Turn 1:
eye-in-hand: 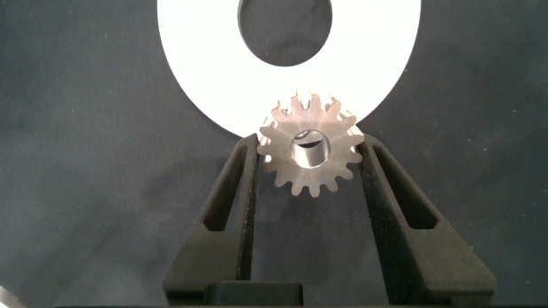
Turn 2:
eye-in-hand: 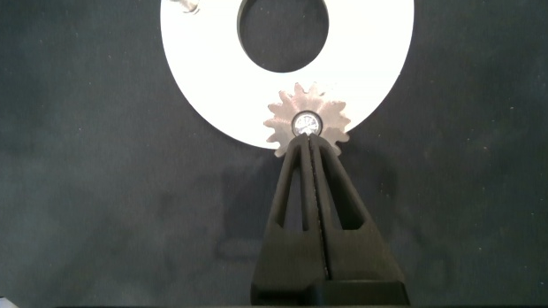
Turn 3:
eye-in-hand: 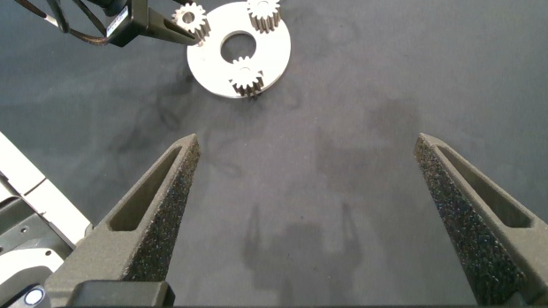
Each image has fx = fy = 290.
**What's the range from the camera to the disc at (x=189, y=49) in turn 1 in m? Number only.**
0.157

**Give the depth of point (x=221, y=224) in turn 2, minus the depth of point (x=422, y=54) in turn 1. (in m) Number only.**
0.038

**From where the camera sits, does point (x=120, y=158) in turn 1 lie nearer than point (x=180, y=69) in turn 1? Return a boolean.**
false

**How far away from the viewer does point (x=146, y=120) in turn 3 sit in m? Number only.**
0.377

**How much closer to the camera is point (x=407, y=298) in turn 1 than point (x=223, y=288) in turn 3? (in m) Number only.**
0.249

